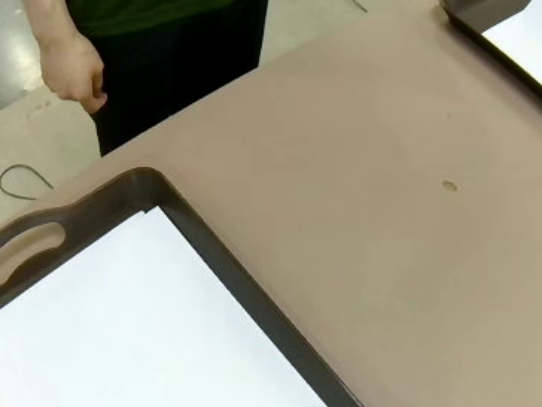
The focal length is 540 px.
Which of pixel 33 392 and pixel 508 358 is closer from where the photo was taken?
pixel 33 392

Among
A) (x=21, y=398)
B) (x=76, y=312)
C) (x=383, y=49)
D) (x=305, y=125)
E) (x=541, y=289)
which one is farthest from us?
(x=383, y=49)

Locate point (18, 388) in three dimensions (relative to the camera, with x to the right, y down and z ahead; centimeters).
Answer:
(-21.1, 14.9, 39.4)

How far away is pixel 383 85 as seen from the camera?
602mm

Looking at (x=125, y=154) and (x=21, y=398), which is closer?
(x=21, y=398)

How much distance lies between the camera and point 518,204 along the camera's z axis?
1.758ft

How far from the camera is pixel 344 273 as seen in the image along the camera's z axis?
0.48 meters

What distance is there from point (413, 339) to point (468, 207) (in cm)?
15.7

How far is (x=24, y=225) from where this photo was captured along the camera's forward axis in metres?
0.45

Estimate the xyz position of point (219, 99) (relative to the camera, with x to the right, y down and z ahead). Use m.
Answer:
(-0.054, -0.113, 0.572)

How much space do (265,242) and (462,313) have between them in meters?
0.19

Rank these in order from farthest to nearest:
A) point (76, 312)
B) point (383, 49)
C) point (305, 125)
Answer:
point (383, 49)
point (305, 125)
point (76, 312)

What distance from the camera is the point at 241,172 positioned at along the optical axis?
20.70 inches

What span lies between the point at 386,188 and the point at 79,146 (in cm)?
125.0

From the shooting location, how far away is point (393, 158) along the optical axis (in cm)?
54.9

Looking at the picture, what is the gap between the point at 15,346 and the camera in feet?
1.35

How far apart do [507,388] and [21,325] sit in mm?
436

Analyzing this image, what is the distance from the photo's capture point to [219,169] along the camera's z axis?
0.53 meters

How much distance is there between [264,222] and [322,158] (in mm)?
96

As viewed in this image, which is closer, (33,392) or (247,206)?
(33,392)

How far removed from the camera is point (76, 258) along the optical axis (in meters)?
0.46

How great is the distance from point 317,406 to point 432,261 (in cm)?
17.8

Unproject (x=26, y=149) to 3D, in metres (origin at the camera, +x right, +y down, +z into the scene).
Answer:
(-0.749, -0.181, 1.540)
